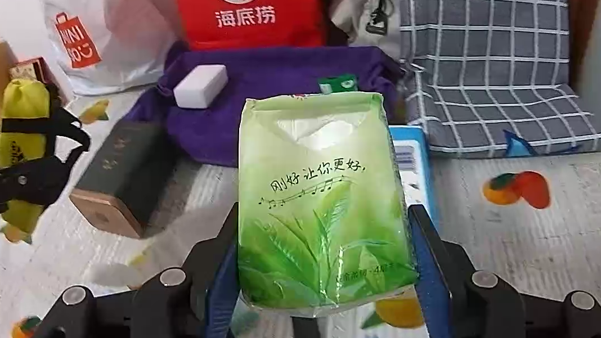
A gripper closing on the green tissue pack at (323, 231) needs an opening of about 5.0 cm.
